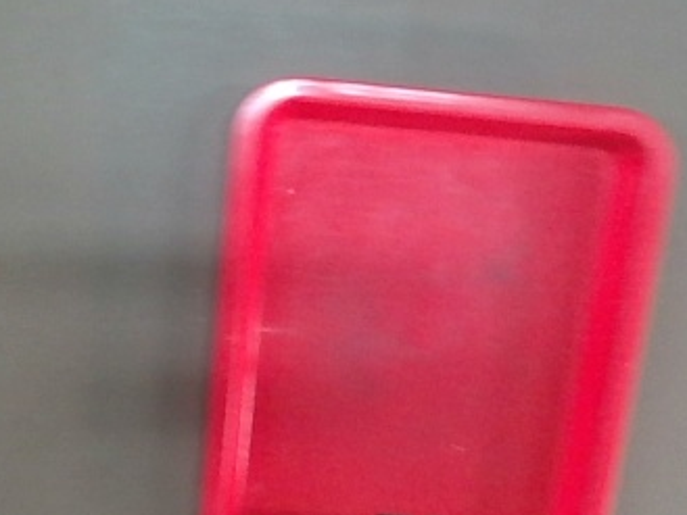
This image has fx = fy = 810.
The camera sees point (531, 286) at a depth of 543 mm.
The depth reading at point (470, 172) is 526 mm.
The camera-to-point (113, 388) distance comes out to 522 mm.
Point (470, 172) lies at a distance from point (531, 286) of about 86 mm.
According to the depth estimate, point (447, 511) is 562 mm from the camera.
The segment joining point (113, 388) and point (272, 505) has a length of 135 mm.
